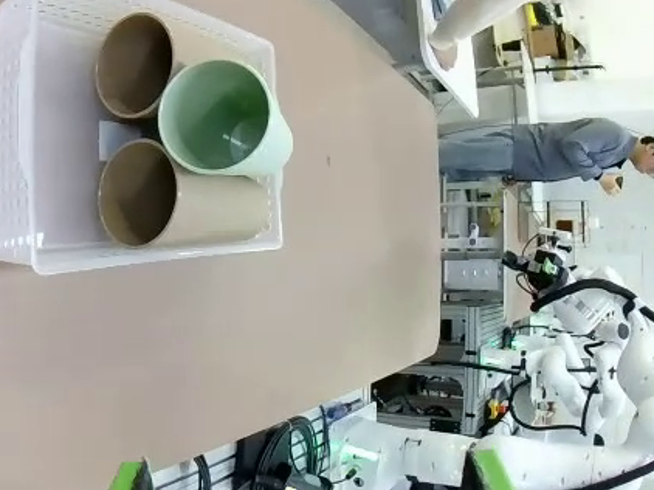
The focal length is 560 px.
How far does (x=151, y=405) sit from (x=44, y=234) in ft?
0.62

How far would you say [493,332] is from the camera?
2.67 meters

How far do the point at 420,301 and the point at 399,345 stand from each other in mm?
141

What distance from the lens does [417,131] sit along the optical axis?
3.796 feet

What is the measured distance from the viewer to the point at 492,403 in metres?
2.49

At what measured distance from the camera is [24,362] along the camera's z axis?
14.52 inches

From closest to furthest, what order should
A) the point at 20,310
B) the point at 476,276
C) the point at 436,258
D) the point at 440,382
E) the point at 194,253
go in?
the point at 20,310
the point at 194,253
the point at 436,258
the point at 440,382
the point at 476,276

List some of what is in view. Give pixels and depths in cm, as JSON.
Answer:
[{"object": "basket", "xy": [8, 118], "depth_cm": 33.5}, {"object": "mint cup", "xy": [228, 118], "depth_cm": 43.4}]

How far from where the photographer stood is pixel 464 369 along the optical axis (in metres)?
2.45

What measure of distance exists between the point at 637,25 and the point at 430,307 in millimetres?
3911

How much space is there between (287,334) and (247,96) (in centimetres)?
35.7

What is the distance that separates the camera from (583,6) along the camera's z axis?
12.898 feet

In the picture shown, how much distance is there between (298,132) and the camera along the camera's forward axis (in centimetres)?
73.2

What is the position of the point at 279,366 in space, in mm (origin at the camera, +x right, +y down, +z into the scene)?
(-58, 149, 677)

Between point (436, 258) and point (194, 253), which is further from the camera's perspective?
point (436, 258)

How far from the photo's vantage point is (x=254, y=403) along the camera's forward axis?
63.1 cm

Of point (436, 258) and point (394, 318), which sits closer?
point (394, 318)

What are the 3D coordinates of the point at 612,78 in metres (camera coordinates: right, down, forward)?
(1.958, -1.170, 3.409)
